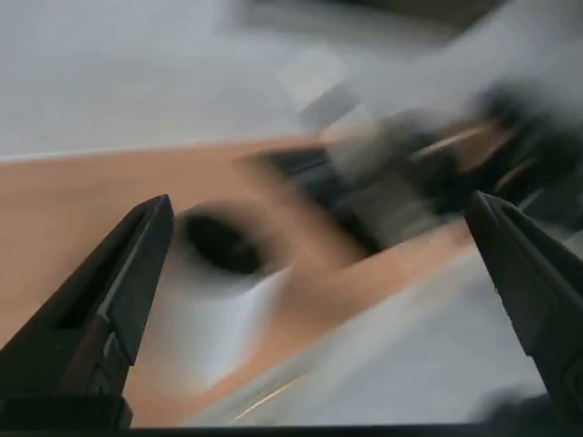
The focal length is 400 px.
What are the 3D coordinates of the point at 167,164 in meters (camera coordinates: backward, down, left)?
(-0.879, -0.121, 0.278)

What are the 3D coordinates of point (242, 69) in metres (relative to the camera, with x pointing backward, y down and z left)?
(-0.886, -0.335, 0.110)

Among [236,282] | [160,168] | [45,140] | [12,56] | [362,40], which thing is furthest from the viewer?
[362,40]

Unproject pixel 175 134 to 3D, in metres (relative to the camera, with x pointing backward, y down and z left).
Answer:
(-0.887, -0.190, 0.261)

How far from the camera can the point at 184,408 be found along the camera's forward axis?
45.6 centimetres

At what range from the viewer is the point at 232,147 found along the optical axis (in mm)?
1046

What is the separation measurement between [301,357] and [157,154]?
1.839 feet

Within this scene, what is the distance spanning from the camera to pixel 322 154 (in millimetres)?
1247

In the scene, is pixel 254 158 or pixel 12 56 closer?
pixel 12 56

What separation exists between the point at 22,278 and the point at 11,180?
22.8 cm

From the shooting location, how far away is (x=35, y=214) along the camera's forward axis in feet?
2.048

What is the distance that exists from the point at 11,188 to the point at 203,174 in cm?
37.3

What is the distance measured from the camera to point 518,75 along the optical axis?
1.444m

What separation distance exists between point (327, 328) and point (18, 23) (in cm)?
66.8

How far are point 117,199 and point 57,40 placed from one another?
0.891ft

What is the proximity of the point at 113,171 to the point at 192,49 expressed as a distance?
28.9cm

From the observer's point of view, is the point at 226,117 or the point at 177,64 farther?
the point at 226,117

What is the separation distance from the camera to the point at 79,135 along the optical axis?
741 millimetres

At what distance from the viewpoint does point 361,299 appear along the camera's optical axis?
0.779m

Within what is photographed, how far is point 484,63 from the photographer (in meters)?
1.481

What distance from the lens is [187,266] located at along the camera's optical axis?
1.353 ft

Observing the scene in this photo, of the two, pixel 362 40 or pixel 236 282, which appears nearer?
pixel 236 282

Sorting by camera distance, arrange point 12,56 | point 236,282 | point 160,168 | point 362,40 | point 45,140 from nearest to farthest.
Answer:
1. point 236,282
2. point 12,56
3. point 45,140
4. point 160,168
5. point 362,40
